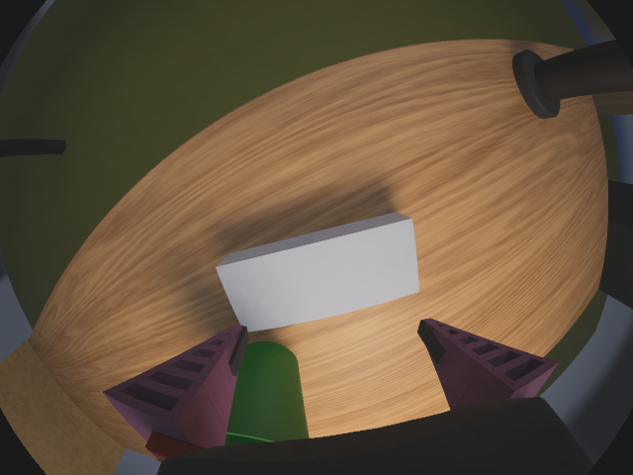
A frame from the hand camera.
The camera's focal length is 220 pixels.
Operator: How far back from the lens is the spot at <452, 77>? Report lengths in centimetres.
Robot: About 14.1cm
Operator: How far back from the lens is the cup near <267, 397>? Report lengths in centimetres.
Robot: About 12.7cm
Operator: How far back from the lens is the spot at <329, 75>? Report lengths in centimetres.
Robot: About 14.2cm
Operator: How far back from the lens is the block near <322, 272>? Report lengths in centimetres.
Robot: About 14.9cm
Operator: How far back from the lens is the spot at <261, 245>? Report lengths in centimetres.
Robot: About 17.3cm
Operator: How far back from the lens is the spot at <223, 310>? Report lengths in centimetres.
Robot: About 18.9cm
